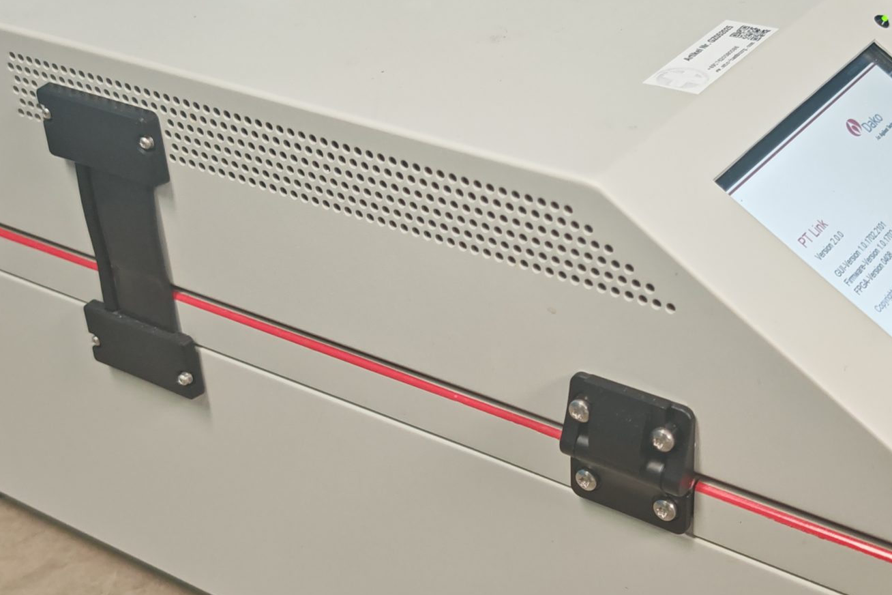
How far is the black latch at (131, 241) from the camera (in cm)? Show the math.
Endpoints: (95, 95), (157, 385)
Physical size ≈ 14.6 cm
Size in the image = sqrt((157 - 95)^2 + (385 - 95)^2) = 297 px
Focal length ≈ 1360 px
Distance from the camera = focal length * physical size / size in the image = 1360 * 14.6 / 297 = 66.9 cm
